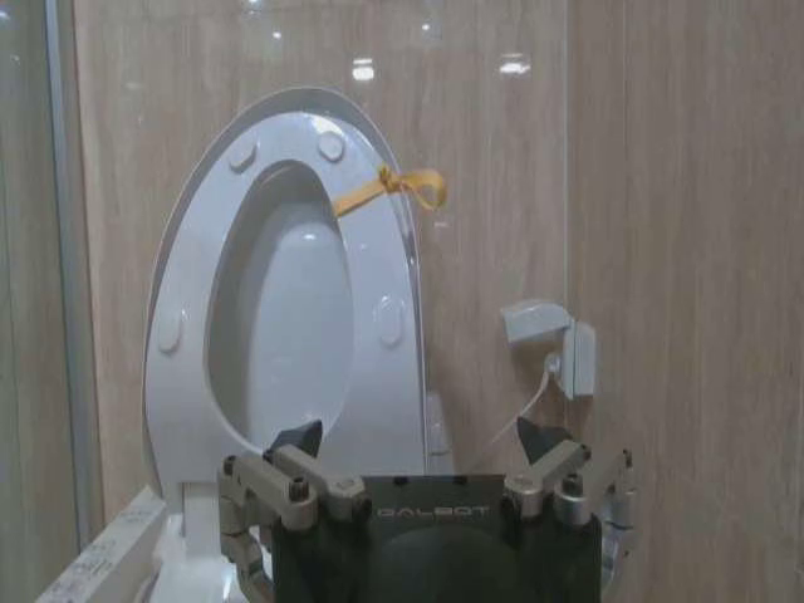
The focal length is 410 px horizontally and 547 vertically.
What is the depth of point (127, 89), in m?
0.879
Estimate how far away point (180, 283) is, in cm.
51.1
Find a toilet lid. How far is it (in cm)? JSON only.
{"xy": [283, 308], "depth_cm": 56.5}
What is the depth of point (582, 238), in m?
0.717
